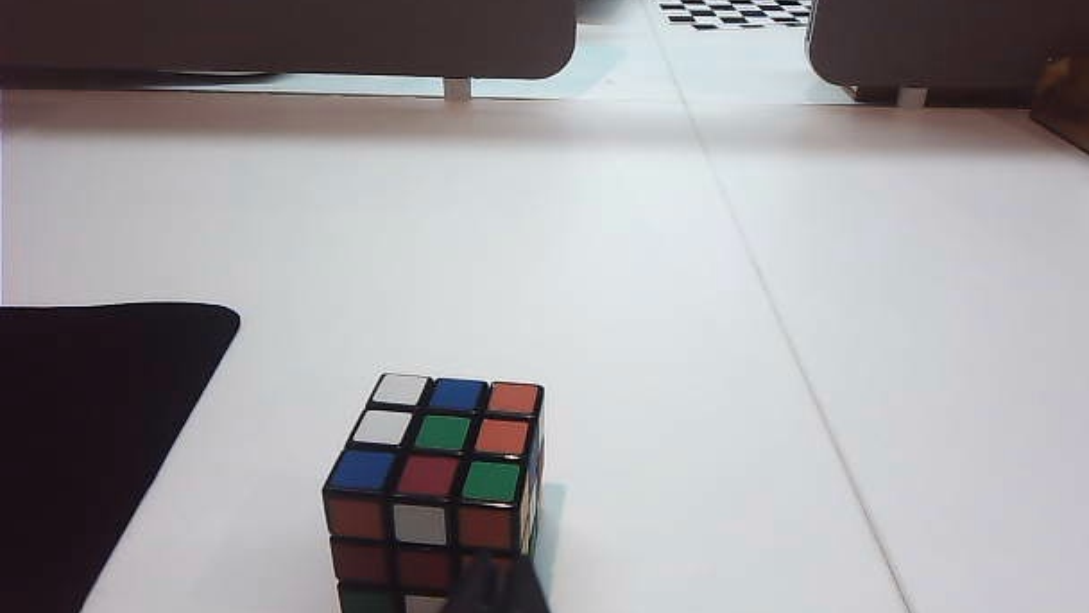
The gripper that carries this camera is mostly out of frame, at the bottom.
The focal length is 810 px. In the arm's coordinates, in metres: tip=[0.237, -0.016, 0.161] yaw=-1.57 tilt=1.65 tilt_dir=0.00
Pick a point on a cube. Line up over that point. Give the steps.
Cube: at (441, 493)
Spot straight below the gripper: below the image
Offset right in the image ≈ -0.031 m
Offset up in the image ≈ 0.110 m
Image right, in the arm's axes = (cos(yaw), sin(yaw)) = (cos(-1.57), sin(-1.57)) = (0.001, -1.000)
Image up, in the arm's axes = (-sin(yaw), cos(yaw)) = (1.000, 0.001)
Move = offset right · image right + offset up · image up = -0.031 · (0.001, -1.000) + 0.110 · (1.000, 0.001) = (0.110, 0.031) m
Goal = tip + move = (0.237, -0.016) + (0.110, 0.031) = (0.347, 0.015) m
Distance to move = √(0.110² + 0.031²) = 0.114 m
Already lined up (within 0.02 m)? 0.114 ≥ 0.02, so no
